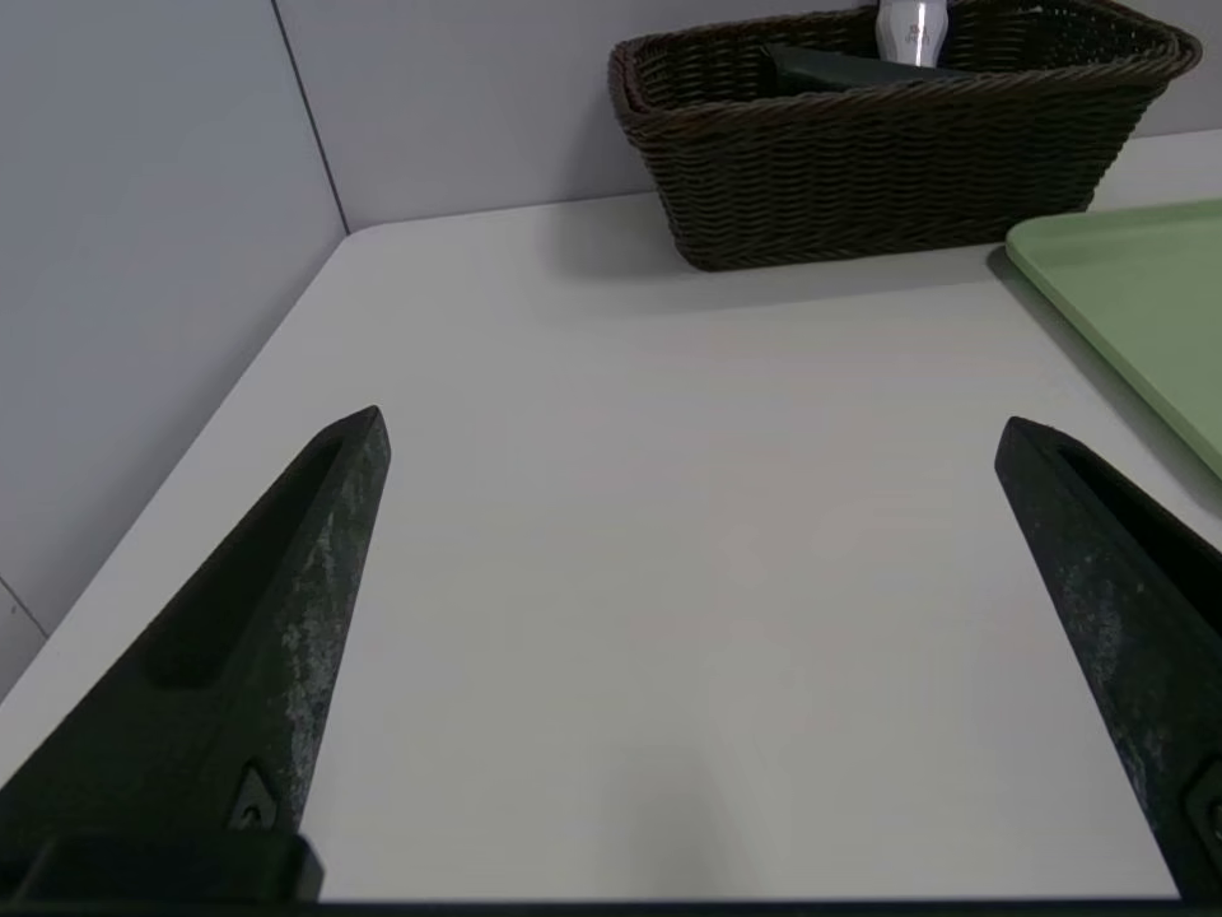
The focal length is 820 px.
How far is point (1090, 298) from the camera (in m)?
0.404
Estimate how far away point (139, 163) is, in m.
0.399
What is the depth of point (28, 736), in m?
0.263
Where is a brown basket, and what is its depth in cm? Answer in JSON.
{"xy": [822, 176], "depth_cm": 43.6}
